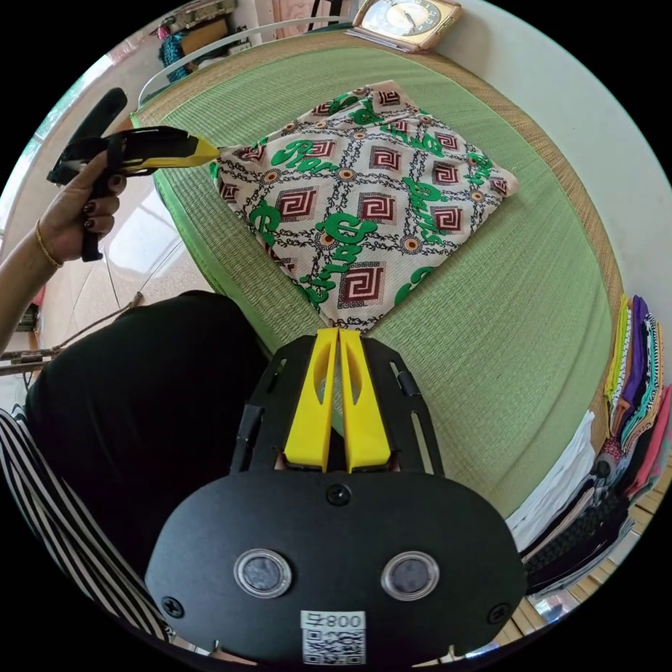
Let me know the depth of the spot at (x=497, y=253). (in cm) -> Around 27.4 cm.
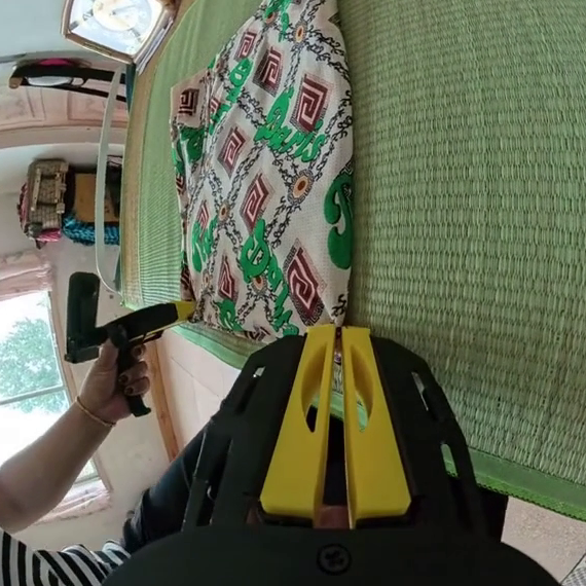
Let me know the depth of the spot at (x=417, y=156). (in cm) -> Around 18.1 cm.
